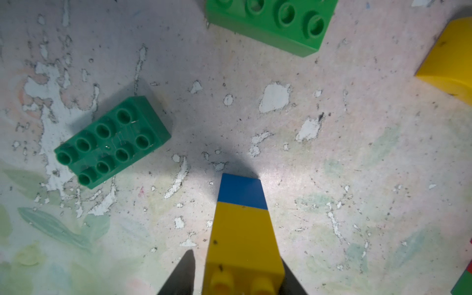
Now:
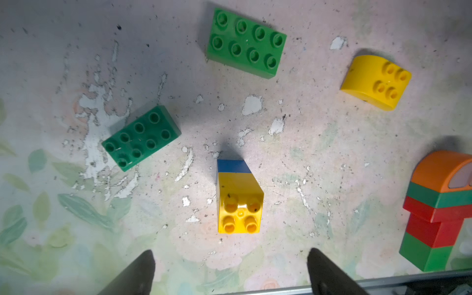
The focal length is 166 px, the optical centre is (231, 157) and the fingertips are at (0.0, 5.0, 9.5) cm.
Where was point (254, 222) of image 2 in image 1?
out of view
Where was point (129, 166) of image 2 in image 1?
[95, 183]
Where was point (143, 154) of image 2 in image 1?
[112, 168]
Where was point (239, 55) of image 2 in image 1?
[260, 12]
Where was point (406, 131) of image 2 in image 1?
out of view
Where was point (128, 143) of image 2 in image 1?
[91, 152]
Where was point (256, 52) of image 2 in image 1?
[290, 8]
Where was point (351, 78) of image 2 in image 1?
[439, 56]
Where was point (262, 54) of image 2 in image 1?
[300, 12]
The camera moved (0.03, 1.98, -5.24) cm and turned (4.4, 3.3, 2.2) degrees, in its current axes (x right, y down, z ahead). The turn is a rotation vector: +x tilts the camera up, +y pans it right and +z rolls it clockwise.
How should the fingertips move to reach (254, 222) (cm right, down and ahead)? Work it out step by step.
Same point in image 1: out of view, so can't triangulate
Depth by eye ≈ 11.5 cm
Right of the camera ≈ 1.6 cm
Down from the camera ≈ 4.2 cm
Offset = (right, down, depth) - fingertips = (1.6, 4.2, 11.5) - (0.0, 5.0, 9.5) = (1.6, -0.8, 2.0) cm
If I closed now, would that point be between the fingertips? no
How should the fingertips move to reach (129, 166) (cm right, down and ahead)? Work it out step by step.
Same point in image 1: (95, 183)
Lens distortion: small
With the camera's turn undone = (95, 183) rotated by (-4.4, -3.3, -2.2) degrees = (77, 204)
Parallax in x = 77 - 129 = -52 px
Pixels from centre = 77 - 231 = -154 px
Depth = (focal length · move right - pixels from centre · move ahead) / parallax = (166 · 0.03 - (-154) · (-5.24)) / (-52) = (4.98 - 806.96) / (-52) = -801.98 / (-52) = 15.4 cm
Right of the camera = (x - centre x) · depth / focal length = (129 - 231) · 15.4 / 166 = -9.5 cm
Down from the camera = (y - centre y) · depth / focal length = (166 - 157) · 15.4 / 166 = 0.8 cm
Offset = (right, down, depth) - fingertips = (-9.5, 0.8, 15.4) - (0.0, 5.0, 9.5) = (-9.5, -4.2, 5.9) cm
If I closed now, would that point be between the fingertips? no
